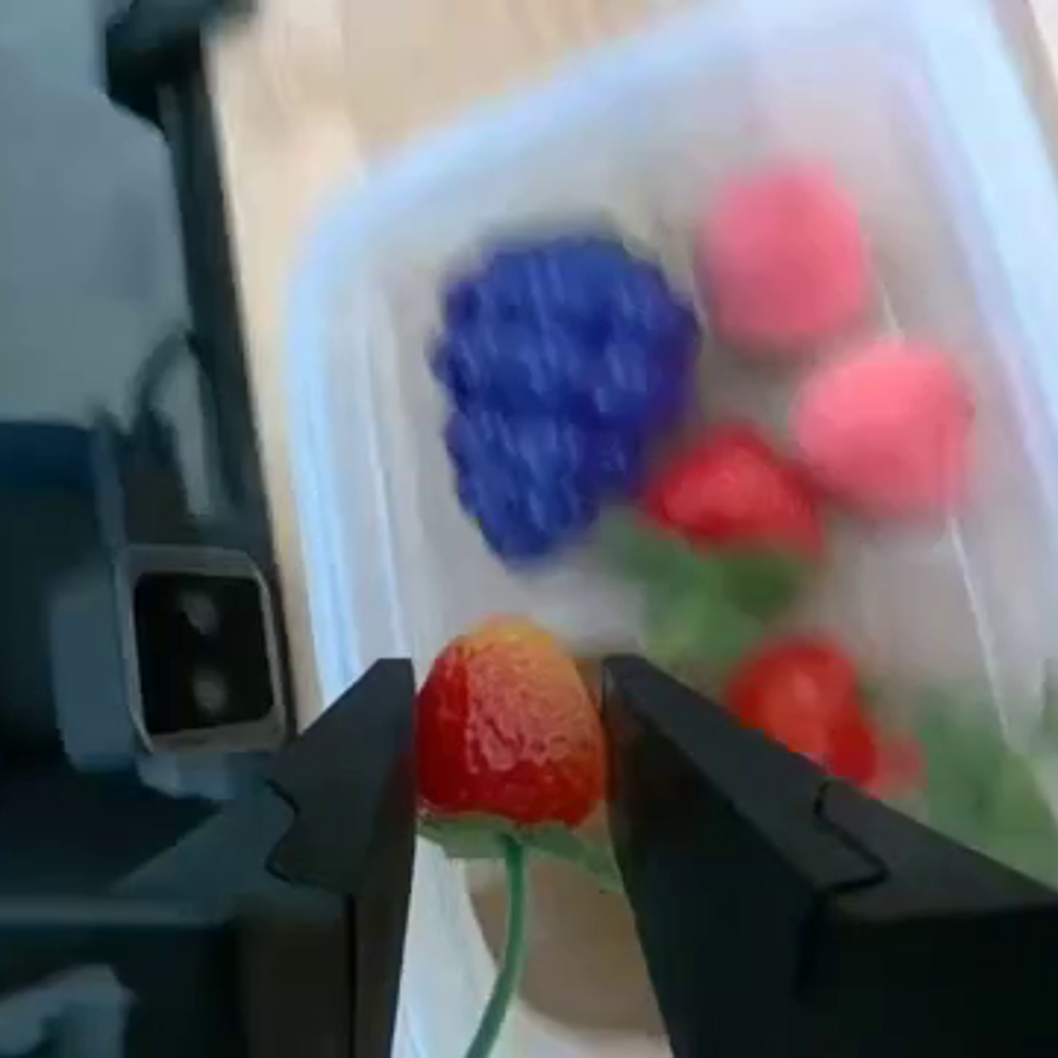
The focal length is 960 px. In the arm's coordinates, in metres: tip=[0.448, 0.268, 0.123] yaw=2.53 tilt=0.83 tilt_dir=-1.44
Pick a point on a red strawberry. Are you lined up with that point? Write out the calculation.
Red strawberry: pixel (506, 730)
Going straight down, the gripper lands at: (513, 699)
Error right in the picture ~ 0.003 m
Error up in the picture ~ -0.004 m
Picture right, in the arm's axes = (cos(yaw), sin(yaw)) = (cos(2.53), sin(2.53)) = (-0.819, 0.574)
Picture up, in the arm's axes = (-sin(yaw), cos(yaw)) = (-0.574, -0.819)
Move = error right * picture right + error up * picture up = 0.003 * (-0.819, 0.574) + (-0.004) * (-0.574, -0.819) = (0.000, 0.005) m
Goal = tip + move = (0.448, 0.268) + (0.000, 0.005) = (0.448, 0.273) m
Length of the move = sqrt(0.000**2 + 0.005**2) = 0.005 m
Lined up (within 0.02 m)? 0.005 < 0.02, so yes
